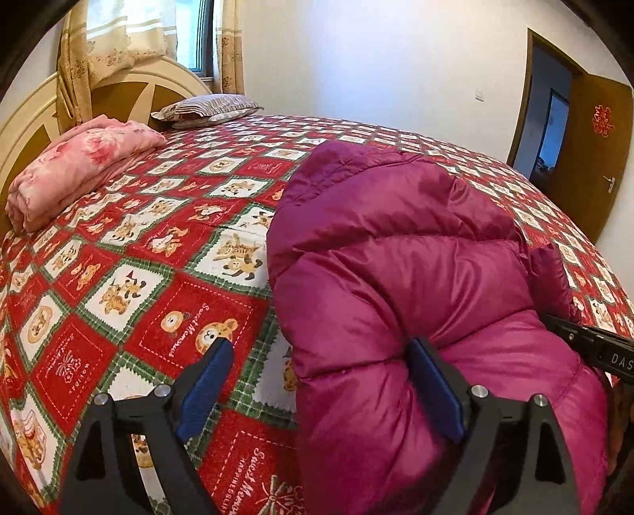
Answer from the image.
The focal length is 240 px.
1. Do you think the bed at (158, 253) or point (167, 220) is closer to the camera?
the bed at (158, 253)
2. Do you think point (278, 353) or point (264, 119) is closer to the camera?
point (278, 353)
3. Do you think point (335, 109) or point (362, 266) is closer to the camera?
point (362, 266)
